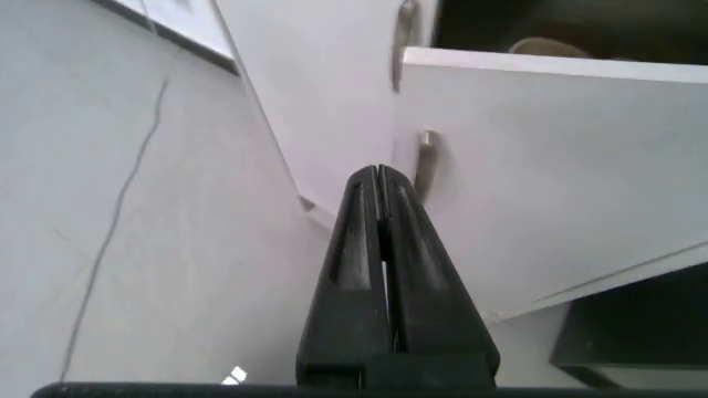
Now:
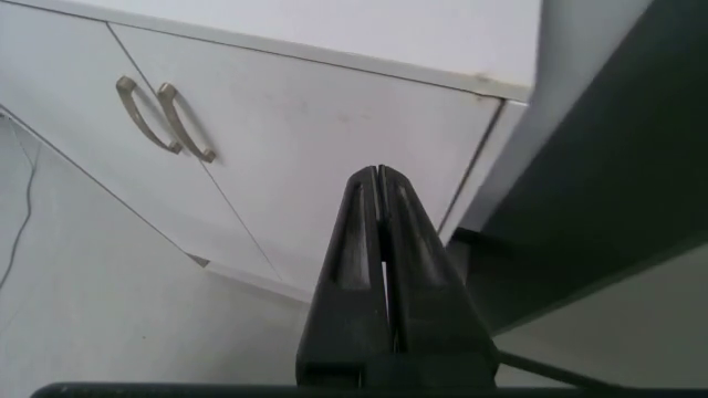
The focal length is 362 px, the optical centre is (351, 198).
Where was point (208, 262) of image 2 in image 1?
[313, 206]
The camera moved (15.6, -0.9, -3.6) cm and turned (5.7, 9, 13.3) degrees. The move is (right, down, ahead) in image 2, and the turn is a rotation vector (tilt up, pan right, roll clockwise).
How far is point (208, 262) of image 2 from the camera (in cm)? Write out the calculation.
In image 1: (313, 206)
Lens distortion: small
Without the rotation = (313, 206) rotated by (-5.7, -9, -13.3) degrees = (261, 258)
Parallax in x = 261 − 208 = 53 px
Pixels from centre = 261 − 351 = -90 px
Depth = (focal length × move right − pixels from centre × move ahead) / parallax = (362 × 15.6 − (-90) × (-3.6)) / 53 = (5647.2 − 324) / 53 = 5323.2 / 53 = 100.4 cm
